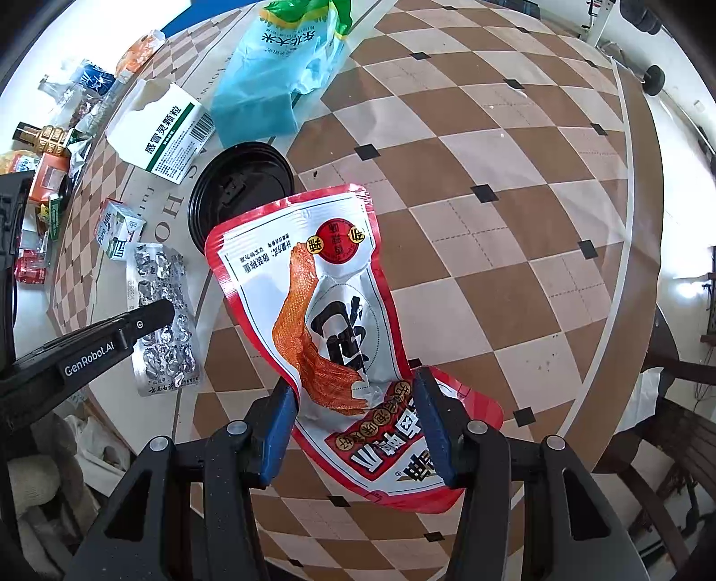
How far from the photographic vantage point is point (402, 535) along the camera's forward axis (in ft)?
0.58

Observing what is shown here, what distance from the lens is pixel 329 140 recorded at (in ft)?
0.64

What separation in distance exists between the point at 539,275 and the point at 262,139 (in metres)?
0.25

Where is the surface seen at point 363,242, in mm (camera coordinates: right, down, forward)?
(3, -26, 113)

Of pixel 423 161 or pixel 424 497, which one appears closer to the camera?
pixel 424 497

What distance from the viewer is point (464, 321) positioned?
0.17 meters

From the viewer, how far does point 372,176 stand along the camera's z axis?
18.6 centimetres

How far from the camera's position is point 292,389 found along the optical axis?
0.338 feet

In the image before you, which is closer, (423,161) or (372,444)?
(372,444)

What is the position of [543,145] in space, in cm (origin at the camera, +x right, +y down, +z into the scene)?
(14.8, -12.7, 15.7)

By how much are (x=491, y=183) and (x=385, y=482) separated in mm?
196

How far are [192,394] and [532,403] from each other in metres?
0.28

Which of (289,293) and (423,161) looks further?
(423,161)

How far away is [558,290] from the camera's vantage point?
157 millimetres

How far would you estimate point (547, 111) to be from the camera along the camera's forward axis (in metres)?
0.15

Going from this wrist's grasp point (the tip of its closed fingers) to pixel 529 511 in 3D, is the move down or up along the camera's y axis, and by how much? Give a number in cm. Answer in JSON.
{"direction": "down", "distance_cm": 2.4}

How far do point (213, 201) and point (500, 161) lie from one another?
0.23 m

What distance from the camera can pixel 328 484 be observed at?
19.0cm

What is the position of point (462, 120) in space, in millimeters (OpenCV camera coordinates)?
(82, -144, 172)

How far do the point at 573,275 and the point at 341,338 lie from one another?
16.9 centimetres

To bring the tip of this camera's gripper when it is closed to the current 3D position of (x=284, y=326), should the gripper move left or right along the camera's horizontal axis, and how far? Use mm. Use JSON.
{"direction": "left", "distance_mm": 29}

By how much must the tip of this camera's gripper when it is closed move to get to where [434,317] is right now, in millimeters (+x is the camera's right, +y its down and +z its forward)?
(49, -29, 47)

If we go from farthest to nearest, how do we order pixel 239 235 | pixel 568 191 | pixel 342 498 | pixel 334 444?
pixel 342 498 > pixel 568 191 > pixel 334 444 > pixel 239 235

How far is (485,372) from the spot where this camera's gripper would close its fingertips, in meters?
0.09

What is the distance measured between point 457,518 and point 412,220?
0.24 metres

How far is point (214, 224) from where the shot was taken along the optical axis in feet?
0.66

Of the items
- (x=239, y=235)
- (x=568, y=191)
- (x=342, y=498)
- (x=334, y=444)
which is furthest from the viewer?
(x=342, y=498)
